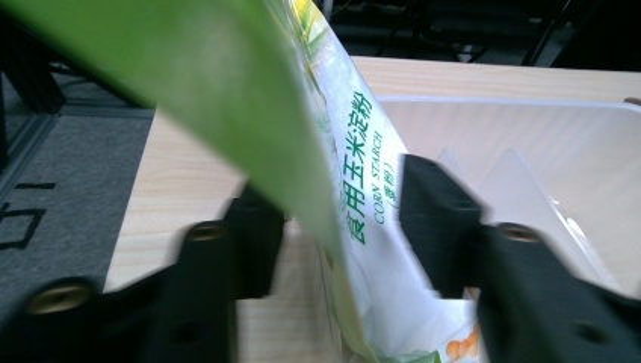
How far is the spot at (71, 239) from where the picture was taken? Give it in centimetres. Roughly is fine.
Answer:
84cm
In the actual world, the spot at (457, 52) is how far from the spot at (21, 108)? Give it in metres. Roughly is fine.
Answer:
1.72m
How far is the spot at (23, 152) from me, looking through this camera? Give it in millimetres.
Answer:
977mm
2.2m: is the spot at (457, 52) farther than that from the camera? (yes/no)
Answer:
no
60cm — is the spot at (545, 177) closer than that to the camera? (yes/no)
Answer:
yes
